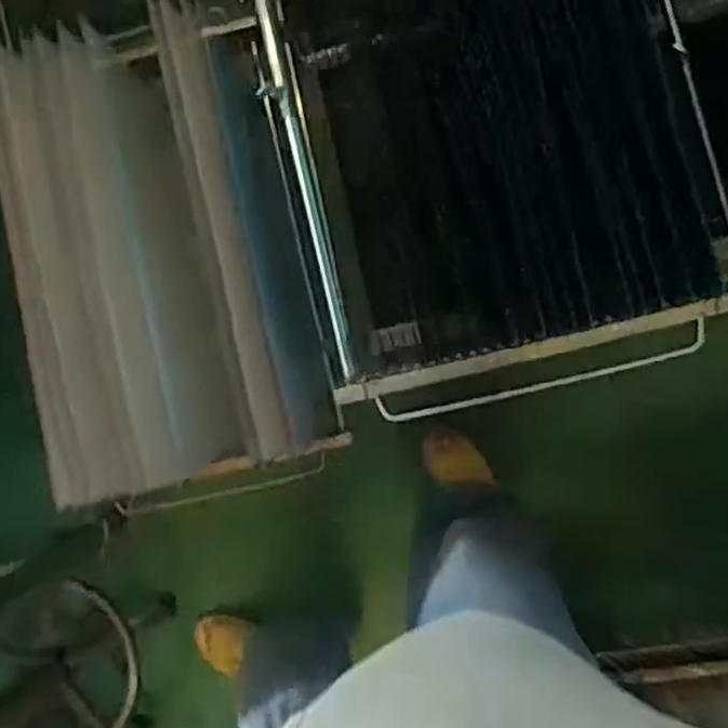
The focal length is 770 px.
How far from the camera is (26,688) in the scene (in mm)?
1219

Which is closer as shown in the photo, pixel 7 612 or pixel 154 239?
pixel 154 239

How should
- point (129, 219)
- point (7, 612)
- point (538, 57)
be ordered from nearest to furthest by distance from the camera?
point (538, 57)
point (129, 219)
point (7, 612)

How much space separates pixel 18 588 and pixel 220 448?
45.7cm

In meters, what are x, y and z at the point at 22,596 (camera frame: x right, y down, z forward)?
(-0.526, 0.350, 1.199)

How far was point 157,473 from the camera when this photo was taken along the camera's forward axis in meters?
0.992

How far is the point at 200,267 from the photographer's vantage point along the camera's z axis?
3.078 ft

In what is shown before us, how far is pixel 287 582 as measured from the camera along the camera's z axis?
1.368 metres

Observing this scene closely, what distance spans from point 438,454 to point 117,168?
721 millimetres

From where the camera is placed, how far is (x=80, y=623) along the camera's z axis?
4.147 ft

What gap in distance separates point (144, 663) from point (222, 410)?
57.4cm

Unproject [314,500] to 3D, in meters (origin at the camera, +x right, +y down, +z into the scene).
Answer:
(-0.091, 0.233, 1.374)

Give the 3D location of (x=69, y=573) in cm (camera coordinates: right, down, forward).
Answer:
(-47.1, 32.8, 124.6)

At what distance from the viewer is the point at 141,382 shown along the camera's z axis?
3.184 feet

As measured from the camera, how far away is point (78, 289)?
932 millimetres

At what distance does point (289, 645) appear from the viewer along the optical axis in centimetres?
135.6

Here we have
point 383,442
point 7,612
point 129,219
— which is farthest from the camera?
point 383,442

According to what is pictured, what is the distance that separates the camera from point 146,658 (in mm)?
1315

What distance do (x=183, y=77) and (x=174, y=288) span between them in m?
0.266

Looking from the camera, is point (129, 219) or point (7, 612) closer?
point (129, 219)

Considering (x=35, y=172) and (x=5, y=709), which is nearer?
(x=35, y=172)

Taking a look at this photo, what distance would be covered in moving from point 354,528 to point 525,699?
3.327 feet

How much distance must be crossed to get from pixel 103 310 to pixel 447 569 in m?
0.510
